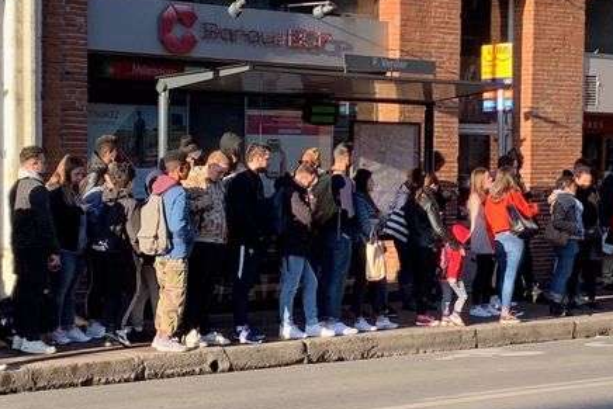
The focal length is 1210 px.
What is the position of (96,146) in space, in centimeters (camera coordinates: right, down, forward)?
(-240, -66, 1371)

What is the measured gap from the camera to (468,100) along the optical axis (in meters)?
18.9

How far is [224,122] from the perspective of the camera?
52.4ft

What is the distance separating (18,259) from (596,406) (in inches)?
210

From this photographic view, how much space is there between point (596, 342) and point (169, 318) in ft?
17.6

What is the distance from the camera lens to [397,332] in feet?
43.8

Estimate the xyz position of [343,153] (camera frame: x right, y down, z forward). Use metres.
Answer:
(0.41, -0.56, 13.37)

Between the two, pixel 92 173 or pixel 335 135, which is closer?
pixel 92 173

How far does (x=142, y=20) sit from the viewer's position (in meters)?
14.9

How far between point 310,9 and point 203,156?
2825 millimetres

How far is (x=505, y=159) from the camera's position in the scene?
1605cm

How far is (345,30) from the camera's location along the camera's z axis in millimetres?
16988

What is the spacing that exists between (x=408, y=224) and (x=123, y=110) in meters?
3.83

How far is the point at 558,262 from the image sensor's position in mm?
15293

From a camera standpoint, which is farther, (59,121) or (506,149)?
(506,149)

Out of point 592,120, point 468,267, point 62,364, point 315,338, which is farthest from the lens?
point 592,120

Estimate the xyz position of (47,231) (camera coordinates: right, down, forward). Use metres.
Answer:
(-2.40, 0.25, 11.14)

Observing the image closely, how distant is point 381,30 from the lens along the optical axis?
17414 mm

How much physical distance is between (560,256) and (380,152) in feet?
8.59

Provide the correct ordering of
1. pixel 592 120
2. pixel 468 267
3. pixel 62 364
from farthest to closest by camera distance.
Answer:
pixel 592 120 → pixel 468 267 → pixel 62 364

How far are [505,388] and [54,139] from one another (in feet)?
20.6

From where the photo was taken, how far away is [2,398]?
1020cm

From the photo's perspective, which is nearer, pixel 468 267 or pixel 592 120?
pixel 468 267
